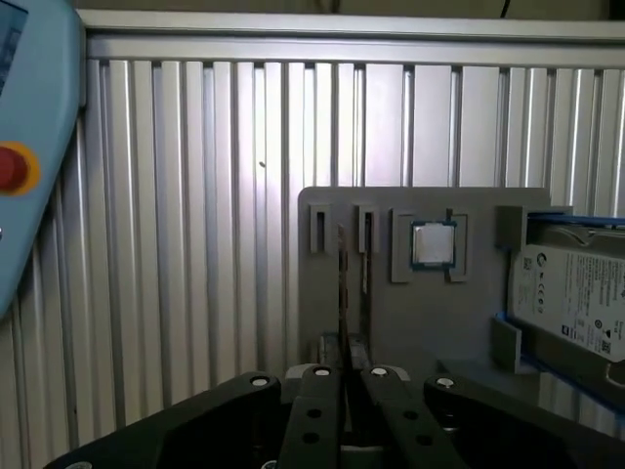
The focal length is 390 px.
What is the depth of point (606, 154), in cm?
31.9
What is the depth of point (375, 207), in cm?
28.5
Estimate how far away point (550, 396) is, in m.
0.336
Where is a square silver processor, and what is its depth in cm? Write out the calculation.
Pixel: (433, 238)
Opposite edges: (433, 223), (433, 264)
Size in the image = 264 − 223 = 41 px
Real size ≈ 3.2 cm
Distance from the camera = focal length × real size ÷ size in the image = 390 × 3.2 ÷ 41 = 30.4 cm
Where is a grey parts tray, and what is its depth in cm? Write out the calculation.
Pixel: (435, 312)
Opposite edges: (424, 188), (424, 350)
Size in the image = 350 − 188 = 162 px
Real size ≈ 13.3 cm
Distance from the camera = focal length × real size ÷ size in the image = 390 × 13.3 ÷ 162 = 32.0 cm
